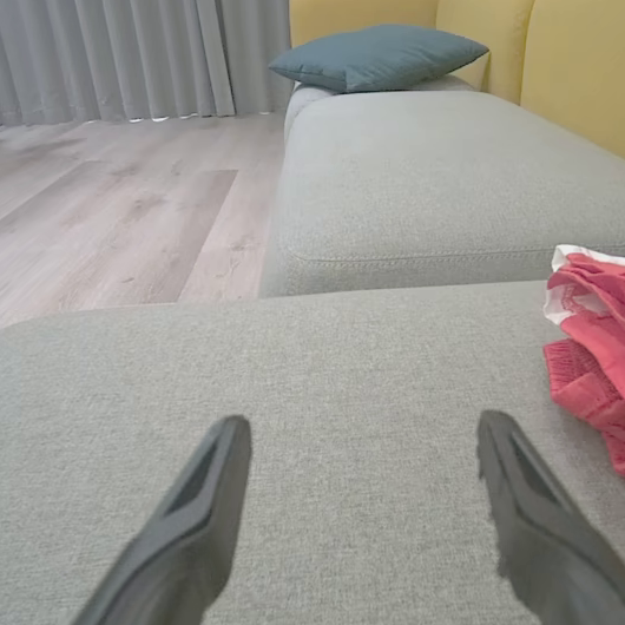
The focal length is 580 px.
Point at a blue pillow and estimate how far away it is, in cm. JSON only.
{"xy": [377, 56], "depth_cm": 155.3}
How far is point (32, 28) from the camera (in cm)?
318.3
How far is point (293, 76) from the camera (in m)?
1.732
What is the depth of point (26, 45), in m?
3.223
